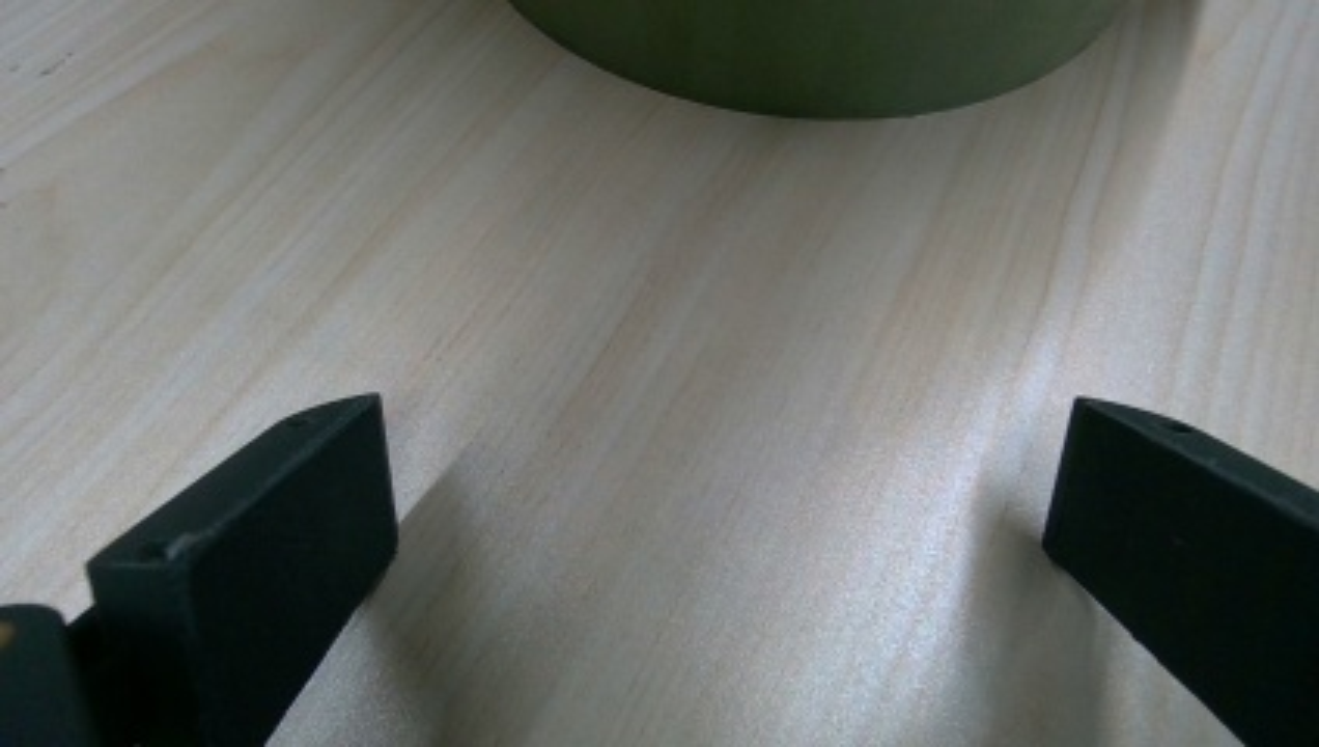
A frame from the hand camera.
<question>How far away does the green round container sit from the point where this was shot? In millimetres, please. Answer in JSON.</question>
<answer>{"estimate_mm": 121}</answer>
